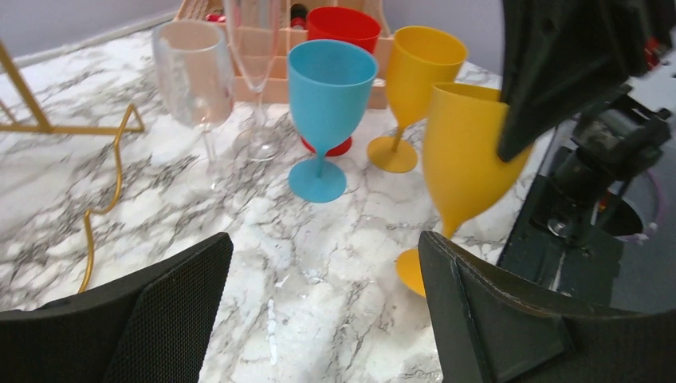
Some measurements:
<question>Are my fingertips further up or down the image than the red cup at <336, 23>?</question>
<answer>down</answer>
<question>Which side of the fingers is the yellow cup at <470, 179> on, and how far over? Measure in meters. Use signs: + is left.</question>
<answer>-0.10</answer>
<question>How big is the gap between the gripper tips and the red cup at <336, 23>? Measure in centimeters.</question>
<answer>34</answer>
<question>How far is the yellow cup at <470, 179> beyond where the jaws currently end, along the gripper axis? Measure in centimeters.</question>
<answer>8</answer>
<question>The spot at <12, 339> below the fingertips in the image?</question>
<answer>yes</answer>
